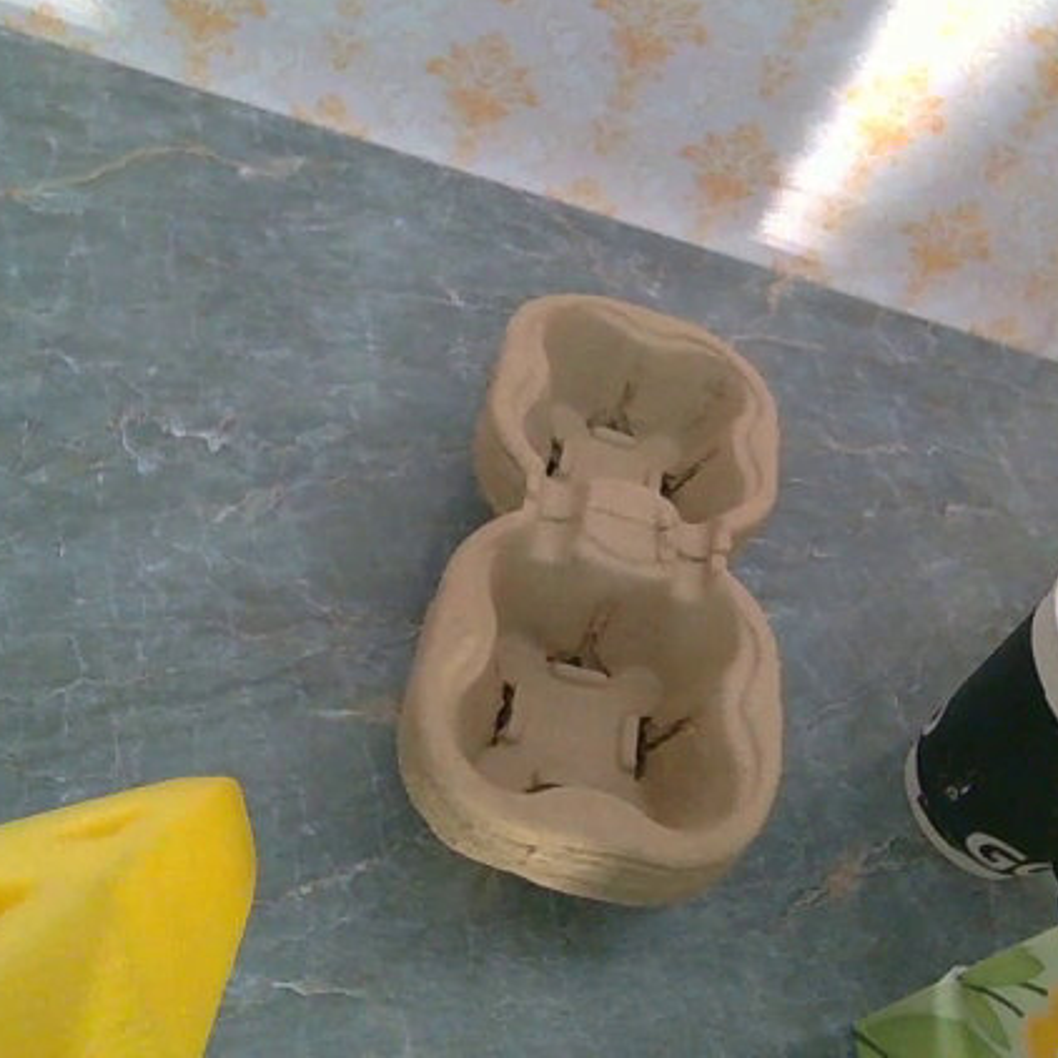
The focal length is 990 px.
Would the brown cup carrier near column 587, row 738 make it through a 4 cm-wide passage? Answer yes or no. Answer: no
